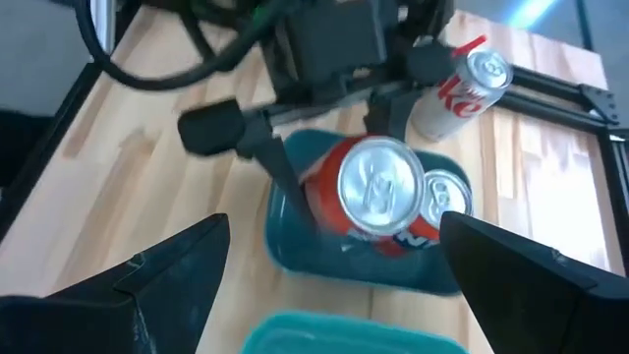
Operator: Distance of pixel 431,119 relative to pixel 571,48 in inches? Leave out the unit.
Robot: 14.6
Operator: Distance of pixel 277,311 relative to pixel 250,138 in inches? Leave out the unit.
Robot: 8.4
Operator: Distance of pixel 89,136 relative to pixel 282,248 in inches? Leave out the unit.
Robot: 10.0
